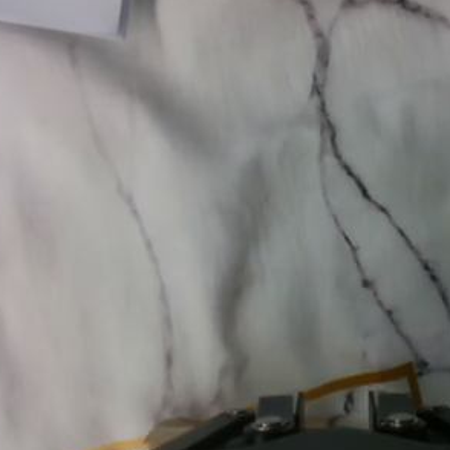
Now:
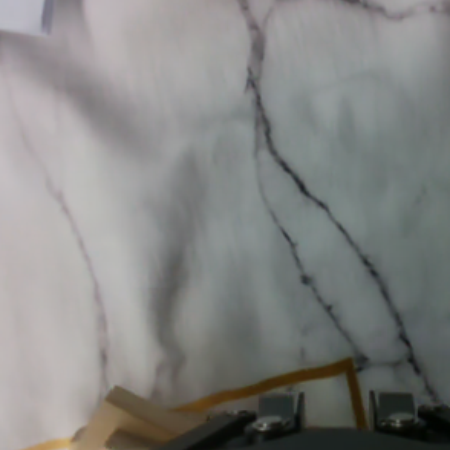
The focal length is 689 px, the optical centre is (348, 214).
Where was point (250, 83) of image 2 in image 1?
[315, 89]
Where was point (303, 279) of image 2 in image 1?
[364, 283]
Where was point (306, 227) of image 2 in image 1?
[368, 231]
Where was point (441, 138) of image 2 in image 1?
out of view
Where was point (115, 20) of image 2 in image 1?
[188, 29]
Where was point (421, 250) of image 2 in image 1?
out of view
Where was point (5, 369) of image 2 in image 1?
[69, 370]
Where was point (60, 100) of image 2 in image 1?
[133, 105]
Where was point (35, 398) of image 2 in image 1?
[98, 399]
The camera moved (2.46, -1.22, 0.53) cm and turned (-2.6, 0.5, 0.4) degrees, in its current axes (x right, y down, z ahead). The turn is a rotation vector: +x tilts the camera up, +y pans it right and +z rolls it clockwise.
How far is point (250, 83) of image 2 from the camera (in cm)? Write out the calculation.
Match in image 1: (315, 89)
Lens distortion: small
With the camera's turn undone = (315, 89) rotated by (2.6, -0.5, -0.4) degrees = (308, 57)
Parallax in x = 308 - 250 = 58 px
Pixels from centre = 308 - 348 = -40 px
Depth = (focal length * move right - pixels from centre * move ahead) / parallax = (689 * 2.46 - (-40) * 0.53) / 58 = (1694.94 - (-21.2)) / 58 = 1716.14 / 58 = 29.6 cm
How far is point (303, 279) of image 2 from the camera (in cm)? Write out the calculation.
Match in image 1: (364, 283)
Lens distortion: small
With the camera's turn undone = (364, 283) rotated by (2.6, -0.5, -0.4) degrees = (358, 251)
Parallax in x = 358 - 303 = 55 px
Pixels from centre = 358 - 348 = 10 px
Depth = (focal length * move right - pixels from centre * move ahead) / parallax = (689 * 2.46 - 10 * 0.53) / 55 = (1694.94 - 5.3) / 55 = 1689.64 / 55 = 30.7 cm
